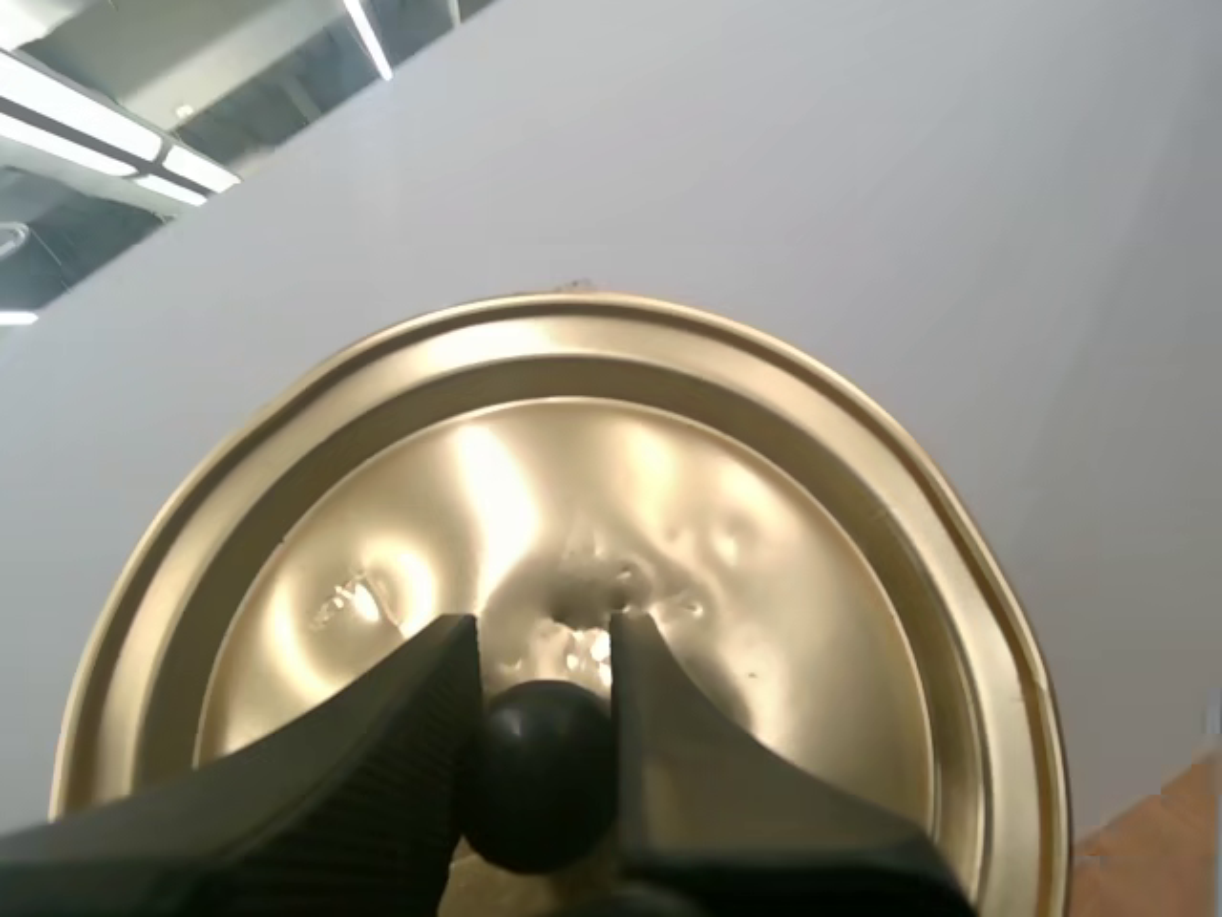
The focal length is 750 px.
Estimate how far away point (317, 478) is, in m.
0.153
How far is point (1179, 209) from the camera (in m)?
0.525
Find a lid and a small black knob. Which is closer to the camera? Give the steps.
Lid: at (554, 463), depth ≈ 15.5 cm
Small black knob: at (537, 774), depth ≈ 11.3 cm
Depths: 11.3 < 15.5
Closer to the camera: small black knob
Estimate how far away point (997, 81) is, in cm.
47.8
